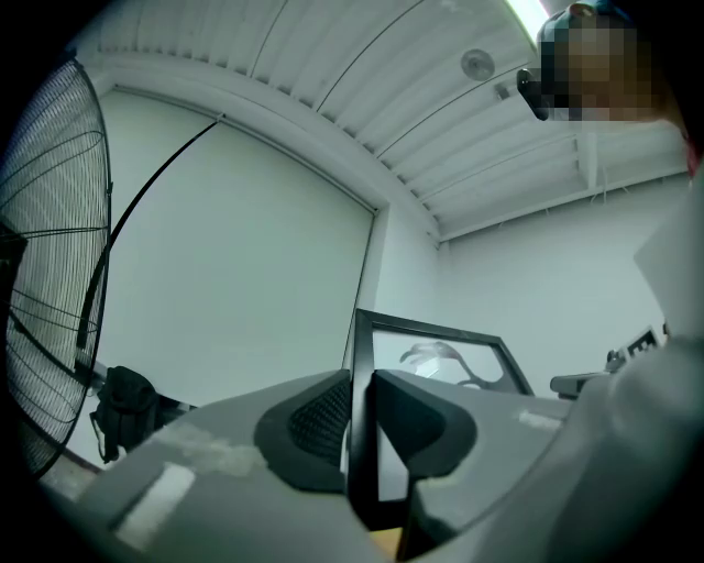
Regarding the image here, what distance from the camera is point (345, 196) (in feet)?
4.84

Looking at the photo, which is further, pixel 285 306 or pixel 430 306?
pixel 430 306

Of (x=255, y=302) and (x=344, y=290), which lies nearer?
(x=255, y=302)

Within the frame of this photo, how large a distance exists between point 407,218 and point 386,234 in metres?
0.50

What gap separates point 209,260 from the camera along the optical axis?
76.0cm

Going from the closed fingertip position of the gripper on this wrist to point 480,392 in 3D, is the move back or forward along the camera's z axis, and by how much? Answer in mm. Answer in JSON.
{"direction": "back", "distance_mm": 41}

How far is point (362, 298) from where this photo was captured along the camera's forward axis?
131.5 centimetres

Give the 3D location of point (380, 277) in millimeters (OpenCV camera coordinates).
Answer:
(185, -47, 1265)

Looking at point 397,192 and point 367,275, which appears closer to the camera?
point 367,275

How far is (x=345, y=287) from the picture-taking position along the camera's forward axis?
1300 mm

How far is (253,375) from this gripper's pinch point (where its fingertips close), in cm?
103.5

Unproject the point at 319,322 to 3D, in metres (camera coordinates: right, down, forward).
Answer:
(-0.252, 0.271, 1.114)

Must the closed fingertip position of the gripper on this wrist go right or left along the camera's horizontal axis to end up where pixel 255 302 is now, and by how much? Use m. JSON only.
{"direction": "left", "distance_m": 0.600}

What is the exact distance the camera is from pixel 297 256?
1097 millimetres

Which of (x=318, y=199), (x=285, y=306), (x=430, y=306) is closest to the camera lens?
(x=285, y=306)

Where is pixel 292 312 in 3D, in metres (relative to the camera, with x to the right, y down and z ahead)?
(-0.410, 0.187, 1.014)

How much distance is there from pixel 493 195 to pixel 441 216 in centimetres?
66.4

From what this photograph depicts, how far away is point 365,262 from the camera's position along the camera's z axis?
4.826 ft

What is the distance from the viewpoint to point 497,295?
1363 millimetres

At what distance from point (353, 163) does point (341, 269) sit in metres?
0.97

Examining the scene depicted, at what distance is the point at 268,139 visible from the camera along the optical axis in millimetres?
1044

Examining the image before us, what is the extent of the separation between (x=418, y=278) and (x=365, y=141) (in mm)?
1444

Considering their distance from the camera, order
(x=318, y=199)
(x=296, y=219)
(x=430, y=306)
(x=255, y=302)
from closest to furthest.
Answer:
1. (x=255, y=302)
2. (x=296, y=219)
3. (x=318, y=199)
4. (x=430, y=306)

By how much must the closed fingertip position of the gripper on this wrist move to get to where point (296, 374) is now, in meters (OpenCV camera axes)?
(-0.389, 0.529, 0.841)

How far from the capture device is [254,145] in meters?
0.99

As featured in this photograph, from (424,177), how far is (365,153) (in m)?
0.65

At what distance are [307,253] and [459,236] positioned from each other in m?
1.92
